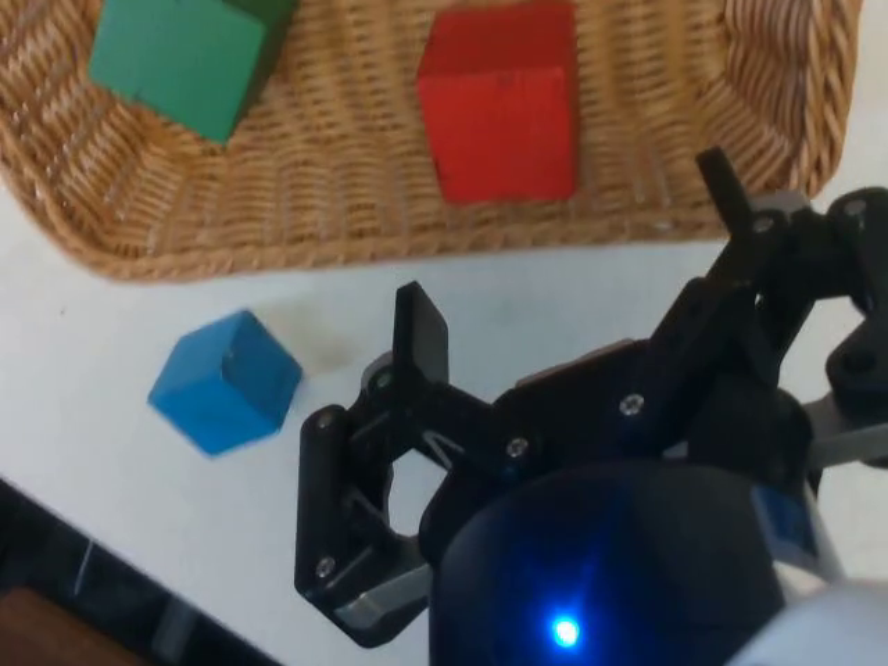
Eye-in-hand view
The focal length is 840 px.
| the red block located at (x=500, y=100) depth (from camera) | 27.3 centimetres |
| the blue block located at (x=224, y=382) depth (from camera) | 40.3 centimetres |
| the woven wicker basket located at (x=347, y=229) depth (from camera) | 32.4 centimetres |
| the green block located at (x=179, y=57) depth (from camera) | 27.5 centimetres |
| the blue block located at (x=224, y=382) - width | 6.6 centimetres |
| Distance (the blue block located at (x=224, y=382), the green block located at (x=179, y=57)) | 17.0 centimetres |
